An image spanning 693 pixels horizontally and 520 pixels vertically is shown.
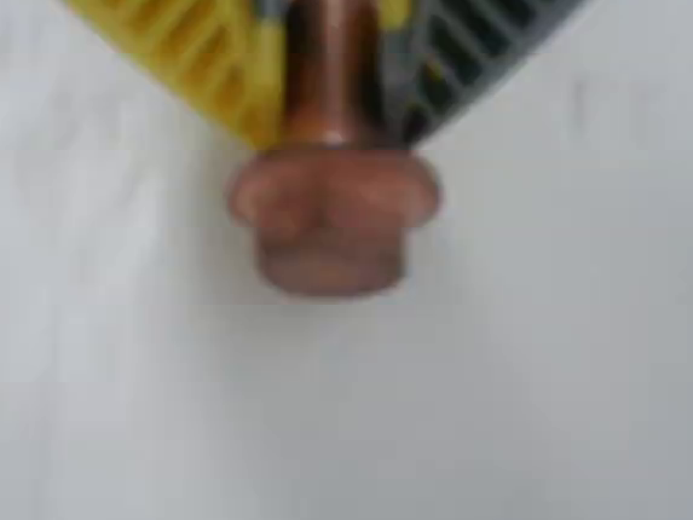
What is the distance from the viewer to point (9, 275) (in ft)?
0.44

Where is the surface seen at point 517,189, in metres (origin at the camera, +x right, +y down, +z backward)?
(0.035, -0.015, -0.114)

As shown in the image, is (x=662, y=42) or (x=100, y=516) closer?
(x=662, y=42)

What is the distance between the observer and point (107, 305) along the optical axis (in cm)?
13.3

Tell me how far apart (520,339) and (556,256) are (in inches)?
0.78

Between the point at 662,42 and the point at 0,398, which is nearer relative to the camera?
the point at 662,42

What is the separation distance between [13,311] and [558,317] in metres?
0.13

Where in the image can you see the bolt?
(330, 218)

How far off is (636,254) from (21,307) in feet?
0.46

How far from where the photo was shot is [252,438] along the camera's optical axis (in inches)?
5.44

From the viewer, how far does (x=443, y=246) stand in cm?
12.0

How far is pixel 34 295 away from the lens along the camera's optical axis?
5.26 inches

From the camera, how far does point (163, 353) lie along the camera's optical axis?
5.32 inches

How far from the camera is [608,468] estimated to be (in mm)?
126

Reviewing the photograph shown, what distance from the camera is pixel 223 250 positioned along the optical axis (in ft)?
0.42

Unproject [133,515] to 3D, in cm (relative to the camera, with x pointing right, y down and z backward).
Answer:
(-5.4, 6.5, -14.1)

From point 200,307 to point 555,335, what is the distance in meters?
0.08
